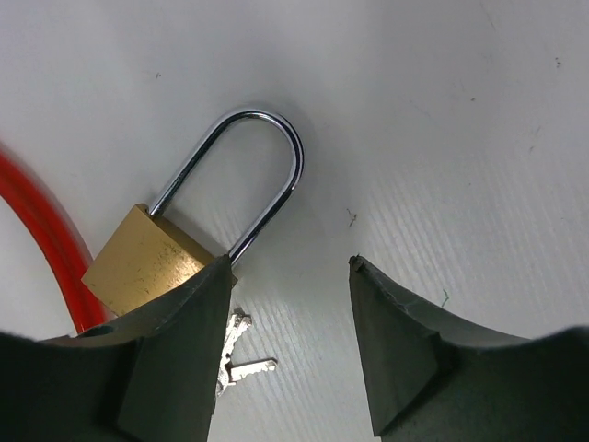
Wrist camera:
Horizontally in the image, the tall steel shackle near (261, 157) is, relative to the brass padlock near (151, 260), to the right.
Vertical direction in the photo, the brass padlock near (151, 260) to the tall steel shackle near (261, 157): up.
